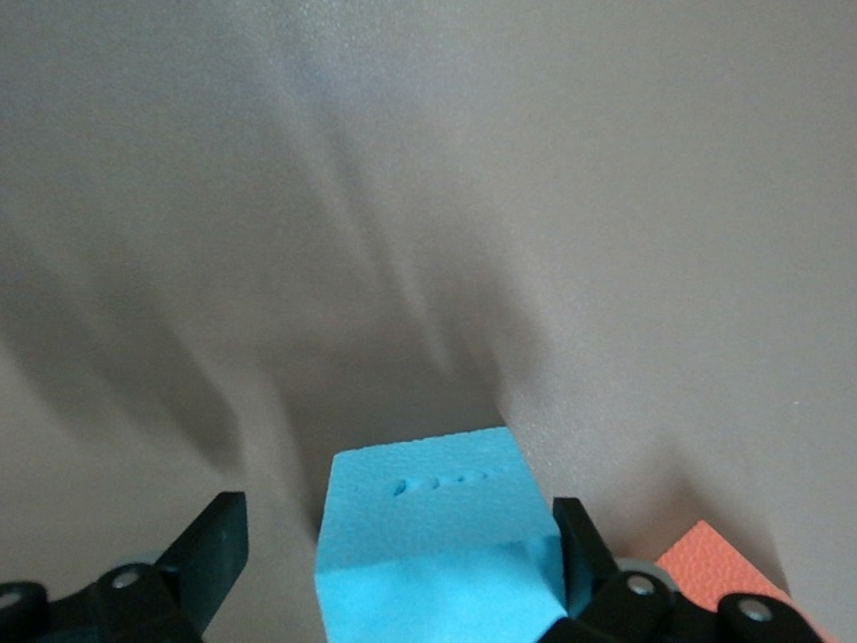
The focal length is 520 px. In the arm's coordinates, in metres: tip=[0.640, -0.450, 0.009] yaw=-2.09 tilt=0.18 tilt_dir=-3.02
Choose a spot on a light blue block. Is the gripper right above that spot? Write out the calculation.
Light blue block: at (438, 541)
Spot straight below the gripper: (400, 523)
Gap right in the picture ≈ 0.009 m
Gap up in the picture ≈ 0.019 m (measured in the arm's xy plane; from this camera angle, the point appears below the landing spot)
Picture right, in the arm's axes = (cos(yaw), sin(yaw)) = (cos(-2.09), sin(-2.09)) = (-0.496, -0.868)
Picture up, in the arm's axes = (-sin(yaw), cos(yaw)) = (0.868, -0.496)
Move = gap right * picture right + gap up * picture up = 0.009 * (-0.496, -0.868) + 0.019 * (0.868, -0.496) = (0.012, -0.017) m
New position = tip + move = (0.640, -0.450) + (0.012, -0.017) = (0.652, -0.467) m
Length of the move = sqrt(0.012^2 + (-0.017)^2) = 0.021 m
Lined up (within 0.02 m)? 0.021 >= 0.02, so no
